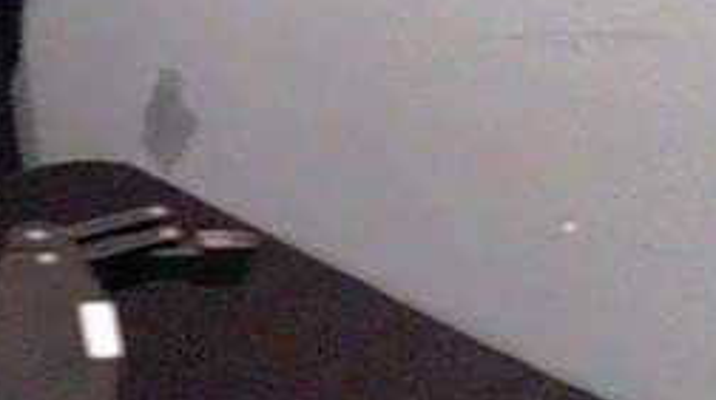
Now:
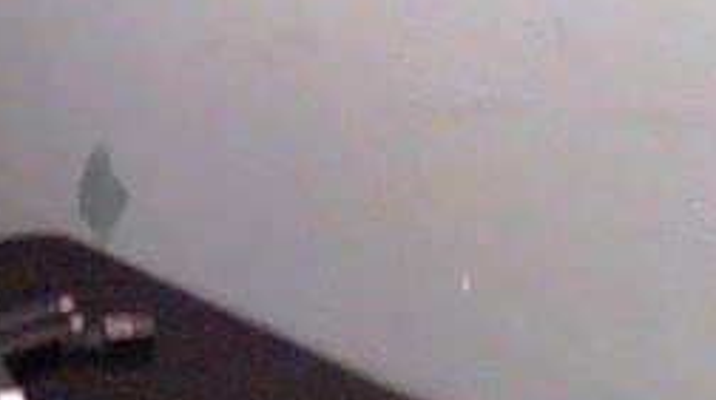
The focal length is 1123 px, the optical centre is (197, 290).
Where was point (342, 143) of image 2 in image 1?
[437, 71]
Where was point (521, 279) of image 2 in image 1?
[629, 224]
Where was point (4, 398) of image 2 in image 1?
[90, 308]
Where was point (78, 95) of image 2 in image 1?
[147, 16]
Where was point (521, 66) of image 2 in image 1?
out of view
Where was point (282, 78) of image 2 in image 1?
out of view
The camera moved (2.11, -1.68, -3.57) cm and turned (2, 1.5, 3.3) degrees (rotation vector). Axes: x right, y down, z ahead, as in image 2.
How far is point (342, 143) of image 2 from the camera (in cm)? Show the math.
Match in image 1: (437, 71)
Lens distortion: small
Without the rotation = (437, 71) rotated by (-2, -1.5, -3.3) degrees = (393, 100)
Disparity in x = 393 - 342 = 51 px
Pixels from centre = 393 - 197 = 196 px
Depth = (focal length * move right - pixels from centre * move ahead) / disparity = (1123 * 2.11 - 196 * (-3.57)) / 51 = (2369.53 - (-699.72)) / 51 = 3069.25 / 51 = 60.2 cm
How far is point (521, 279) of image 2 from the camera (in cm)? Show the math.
Match in image 1: (629, 224)
Lens distortion: small
Without the rotation = (629, 224) rotated by (-2, -1.5, -3.3) degrees = (592, 240)
Disparity in x = 592 - 521 = 71 px
Pixels from centre = 592 - 197 = 395 px
Depth = (focal length * move right - pixels from centre * move ahead) / disparity = (1123 * 2.11 - 395 * (-3.57)) / 71 = (2369.53 - (-1410.15)) / 71 = 3779.68 / 71 = 53.2 cm
